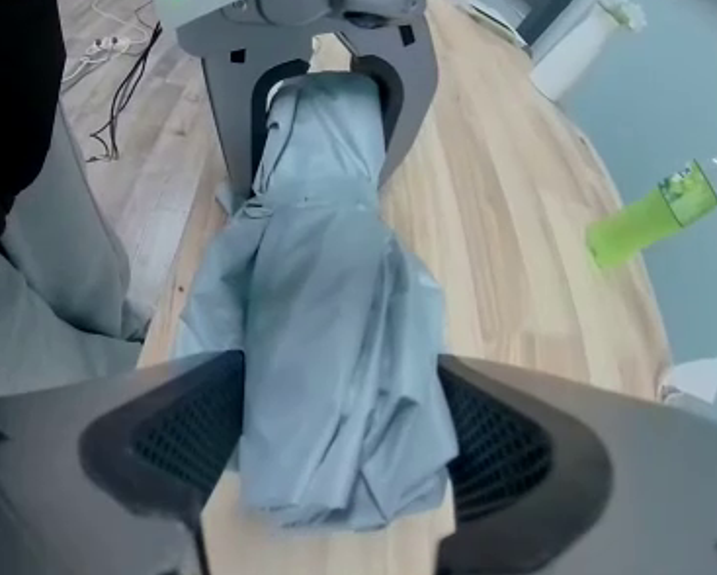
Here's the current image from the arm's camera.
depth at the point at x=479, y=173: 287 mm
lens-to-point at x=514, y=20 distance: 971 mm
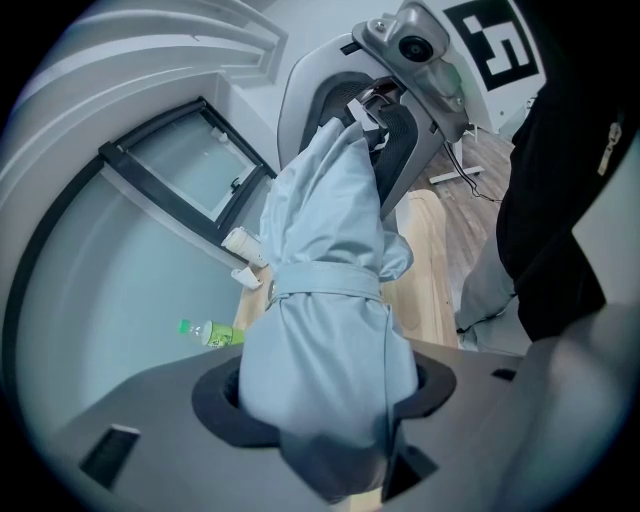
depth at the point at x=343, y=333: 64 mm
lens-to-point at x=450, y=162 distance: 1182 mm
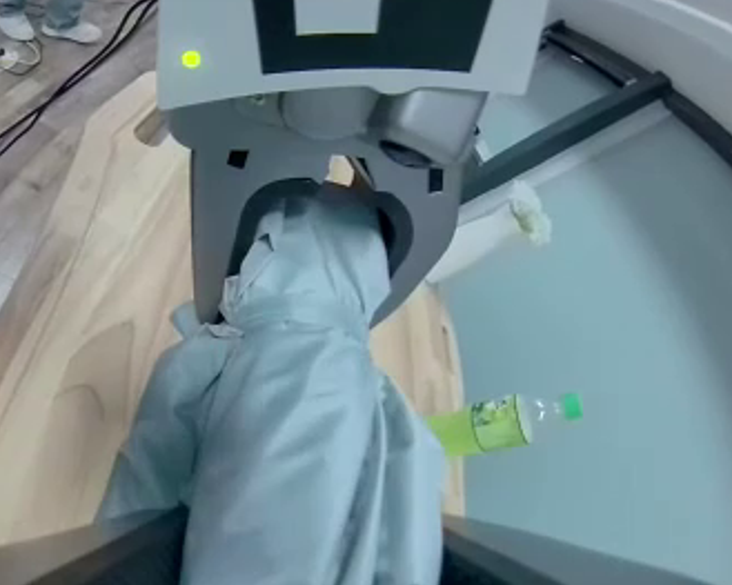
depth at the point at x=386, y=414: 104 mm
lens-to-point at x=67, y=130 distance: 877 mm
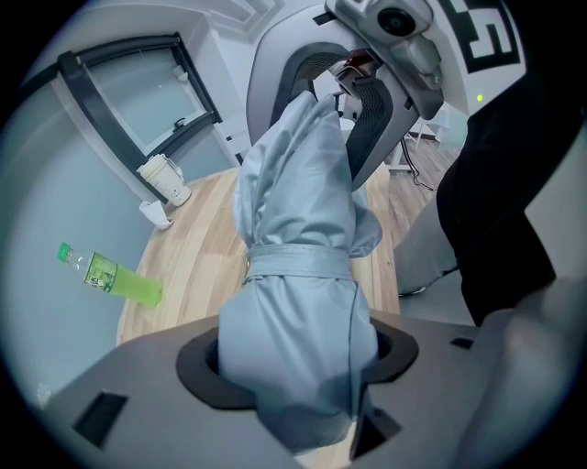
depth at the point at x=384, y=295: 158 mm
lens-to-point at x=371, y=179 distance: 265 mm
